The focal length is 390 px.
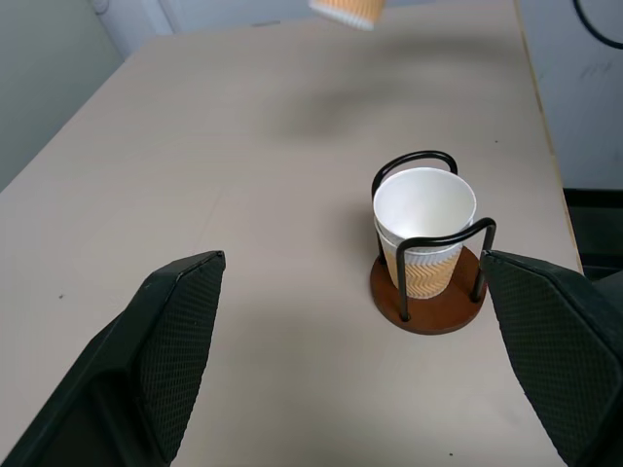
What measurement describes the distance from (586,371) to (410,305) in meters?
0.281

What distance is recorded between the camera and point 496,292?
0.321 feet

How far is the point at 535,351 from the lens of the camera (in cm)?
7.9

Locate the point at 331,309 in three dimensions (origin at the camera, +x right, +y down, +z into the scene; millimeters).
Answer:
(19, 70, 361)

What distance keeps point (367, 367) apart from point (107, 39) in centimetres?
104.6

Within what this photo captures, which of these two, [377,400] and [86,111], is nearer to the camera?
[377,400]

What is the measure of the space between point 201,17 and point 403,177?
84.9 centimetres

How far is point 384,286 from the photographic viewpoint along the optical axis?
35.3 cm

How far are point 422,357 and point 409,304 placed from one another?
1.83 inches

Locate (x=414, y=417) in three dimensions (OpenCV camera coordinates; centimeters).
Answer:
(7.8, 14.0, 29.2)

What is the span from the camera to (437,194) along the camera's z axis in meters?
0.306

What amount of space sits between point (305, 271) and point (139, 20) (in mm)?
909

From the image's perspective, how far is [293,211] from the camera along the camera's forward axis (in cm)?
44.8

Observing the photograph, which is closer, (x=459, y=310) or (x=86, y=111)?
(x=459, y=310)

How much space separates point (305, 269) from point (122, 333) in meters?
0.332

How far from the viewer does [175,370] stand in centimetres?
7.1

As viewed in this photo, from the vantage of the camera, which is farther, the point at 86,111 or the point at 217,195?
the point at 86,111

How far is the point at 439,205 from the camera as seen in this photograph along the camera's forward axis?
12.16 inches

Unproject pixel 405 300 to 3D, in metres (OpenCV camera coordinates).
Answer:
(0.074, 0.051, 0.305)

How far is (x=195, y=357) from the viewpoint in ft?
0.267

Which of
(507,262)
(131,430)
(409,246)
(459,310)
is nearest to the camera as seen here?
(131,430)

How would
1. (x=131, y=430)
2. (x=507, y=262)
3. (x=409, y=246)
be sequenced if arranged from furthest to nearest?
(x=409, y=246)
(x=507, y=262)
(x=131, y=430)

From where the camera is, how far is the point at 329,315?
0.357 meters
